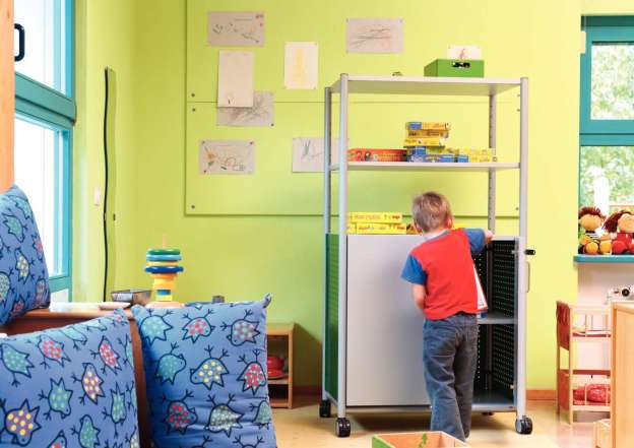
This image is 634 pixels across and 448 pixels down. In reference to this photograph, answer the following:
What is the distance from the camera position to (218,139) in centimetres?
449

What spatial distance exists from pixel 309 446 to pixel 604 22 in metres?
2.93

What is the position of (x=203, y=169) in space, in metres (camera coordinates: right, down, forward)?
(-0.62, -0.30, 4.50)

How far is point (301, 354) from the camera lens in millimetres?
4570

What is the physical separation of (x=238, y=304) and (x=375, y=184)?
8.33ft

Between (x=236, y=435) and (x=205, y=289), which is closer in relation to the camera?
(x=236, y=435)

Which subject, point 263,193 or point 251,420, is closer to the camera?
point 251,420

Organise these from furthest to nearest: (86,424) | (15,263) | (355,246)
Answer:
(355,246) → (15,263) → (86,424)

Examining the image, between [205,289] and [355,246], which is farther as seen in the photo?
[205,289]

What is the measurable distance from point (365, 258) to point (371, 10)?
1.53 m

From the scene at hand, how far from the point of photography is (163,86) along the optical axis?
4520 millimetres

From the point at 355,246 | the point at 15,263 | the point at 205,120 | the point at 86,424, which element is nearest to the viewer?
the point at 86,424

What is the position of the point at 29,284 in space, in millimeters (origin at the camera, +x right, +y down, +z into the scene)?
(-720, 153, 2070)

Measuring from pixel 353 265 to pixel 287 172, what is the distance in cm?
96

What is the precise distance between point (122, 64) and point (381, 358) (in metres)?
1.96

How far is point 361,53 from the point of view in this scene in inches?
178

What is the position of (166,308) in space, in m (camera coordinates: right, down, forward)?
(-0.39, 0.22, 2.13)

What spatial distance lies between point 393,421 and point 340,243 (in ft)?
3.18

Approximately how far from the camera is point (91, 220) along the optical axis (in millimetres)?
3605

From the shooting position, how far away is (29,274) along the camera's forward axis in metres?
2.06

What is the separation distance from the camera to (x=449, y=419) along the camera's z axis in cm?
335

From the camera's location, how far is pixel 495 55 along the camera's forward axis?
454 centimetres

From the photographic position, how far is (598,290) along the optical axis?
15.0ft
